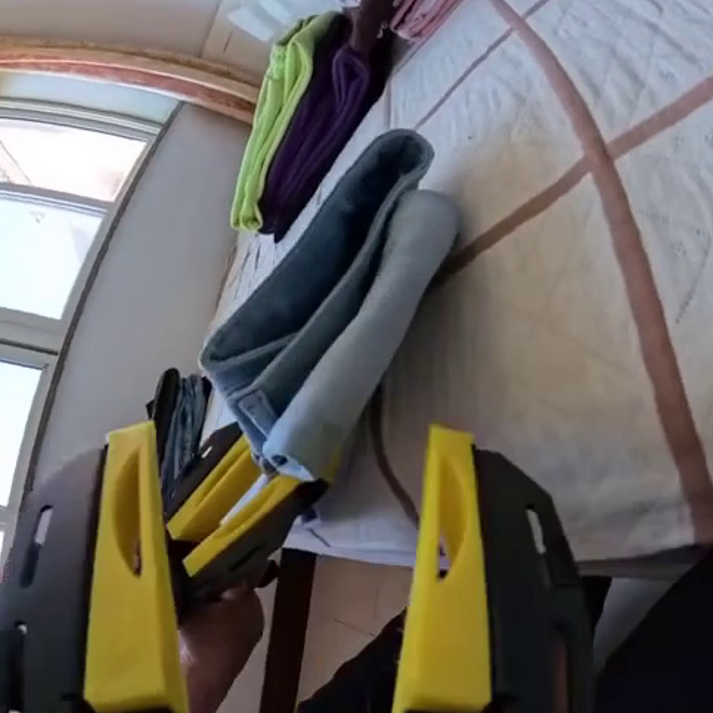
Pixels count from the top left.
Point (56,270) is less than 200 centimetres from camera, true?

yes

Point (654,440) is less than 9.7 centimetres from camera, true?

no

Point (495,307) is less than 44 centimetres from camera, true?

yes

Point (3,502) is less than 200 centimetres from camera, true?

yes

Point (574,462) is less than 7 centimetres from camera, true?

no

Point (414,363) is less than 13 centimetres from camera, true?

no

